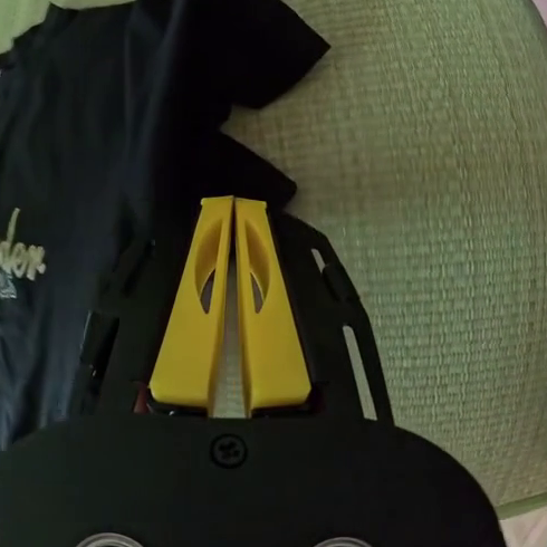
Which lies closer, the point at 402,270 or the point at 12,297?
the point at 402,270

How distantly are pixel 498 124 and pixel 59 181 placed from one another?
0.403 metres

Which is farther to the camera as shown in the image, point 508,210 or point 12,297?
point 12,297

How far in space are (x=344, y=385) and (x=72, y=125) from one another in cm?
33.2

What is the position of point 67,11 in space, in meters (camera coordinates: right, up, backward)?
(-0.241, 0.303, -0.227)

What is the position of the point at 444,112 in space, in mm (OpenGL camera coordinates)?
(132, 112, -194)

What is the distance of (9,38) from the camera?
0.860 ft

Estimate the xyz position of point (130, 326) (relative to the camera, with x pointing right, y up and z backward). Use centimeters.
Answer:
(-3.4, -1.4, -7.1)

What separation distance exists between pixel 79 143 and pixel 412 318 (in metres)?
0.335

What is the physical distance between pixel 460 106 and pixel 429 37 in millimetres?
62

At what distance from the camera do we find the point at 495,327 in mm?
211

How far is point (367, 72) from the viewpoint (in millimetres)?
200

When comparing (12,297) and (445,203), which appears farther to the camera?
(12,297)

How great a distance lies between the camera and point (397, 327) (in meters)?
0.225

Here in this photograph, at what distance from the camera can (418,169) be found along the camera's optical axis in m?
0.206

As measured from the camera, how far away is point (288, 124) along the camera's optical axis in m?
0.218

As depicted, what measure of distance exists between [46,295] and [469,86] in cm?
44.3

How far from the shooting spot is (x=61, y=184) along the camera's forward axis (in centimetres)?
26.1

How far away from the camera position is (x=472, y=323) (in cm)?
21.4

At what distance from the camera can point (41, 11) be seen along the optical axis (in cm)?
24.5

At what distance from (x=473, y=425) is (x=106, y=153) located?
0.403 meters
